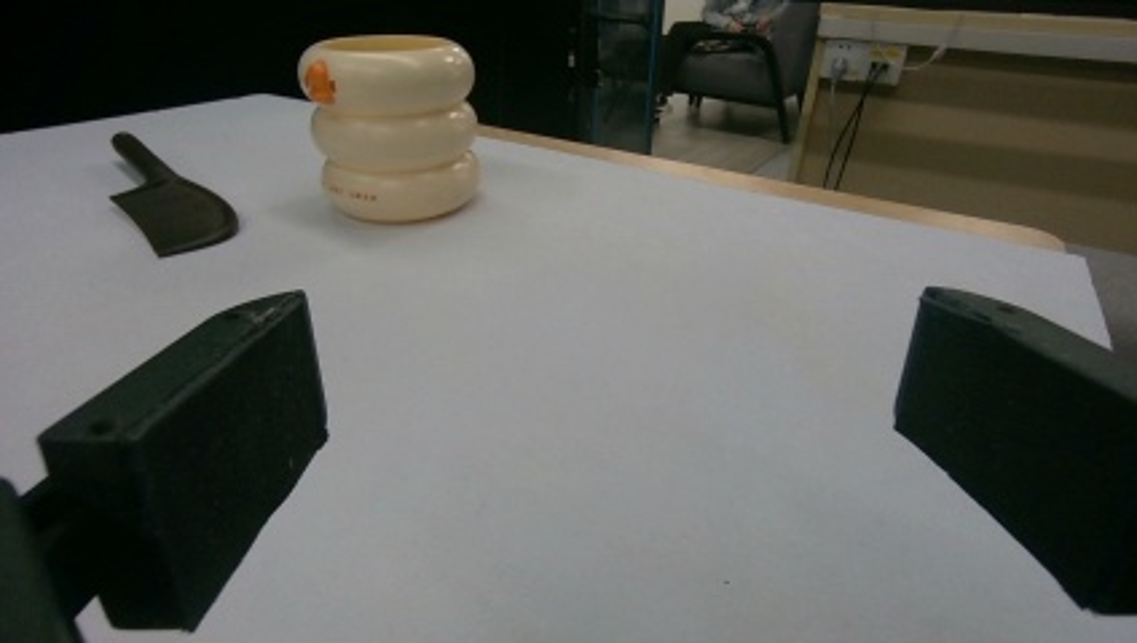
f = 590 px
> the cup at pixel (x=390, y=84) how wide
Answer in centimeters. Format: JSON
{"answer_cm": 9.7}
